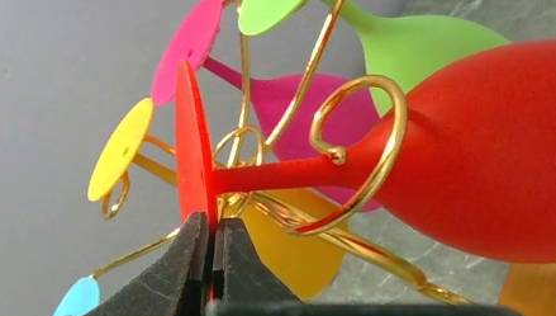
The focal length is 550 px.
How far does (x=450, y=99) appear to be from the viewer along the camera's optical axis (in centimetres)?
17.2

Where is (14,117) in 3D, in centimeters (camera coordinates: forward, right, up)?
(62.5, -31.1, 4.8)

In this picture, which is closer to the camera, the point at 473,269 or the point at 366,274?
the point at 473,269

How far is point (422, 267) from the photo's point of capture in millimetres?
564

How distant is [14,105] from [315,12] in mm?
417

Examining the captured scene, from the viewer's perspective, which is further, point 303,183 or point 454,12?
point 454,12

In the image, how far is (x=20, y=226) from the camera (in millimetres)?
653

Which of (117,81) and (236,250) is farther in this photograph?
(117,81)

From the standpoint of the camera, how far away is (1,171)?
0.63 meters

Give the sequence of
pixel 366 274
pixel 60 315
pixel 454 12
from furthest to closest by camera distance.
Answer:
1. pixel 454 12
2. pixel 366 274
3. pixel 60 315

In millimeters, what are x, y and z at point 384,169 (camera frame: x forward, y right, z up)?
(160, 30, -3)

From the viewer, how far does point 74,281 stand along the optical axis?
0.70 meters

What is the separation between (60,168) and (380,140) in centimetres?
57.5

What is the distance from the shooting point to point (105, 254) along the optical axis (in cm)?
70.8

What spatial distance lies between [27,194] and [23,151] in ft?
0.18

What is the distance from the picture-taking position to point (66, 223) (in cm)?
67.7

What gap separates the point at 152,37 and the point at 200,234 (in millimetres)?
599

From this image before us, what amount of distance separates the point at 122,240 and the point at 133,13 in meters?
0.29

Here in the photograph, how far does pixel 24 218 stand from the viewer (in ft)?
2.14

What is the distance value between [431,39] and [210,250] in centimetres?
19.1

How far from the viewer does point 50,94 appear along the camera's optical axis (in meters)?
0.64

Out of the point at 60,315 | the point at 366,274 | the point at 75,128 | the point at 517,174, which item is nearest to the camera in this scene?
the point at 517,174

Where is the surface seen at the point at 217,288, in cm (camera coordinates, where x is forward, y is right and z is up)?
(9.7, -1.1, -2.3)
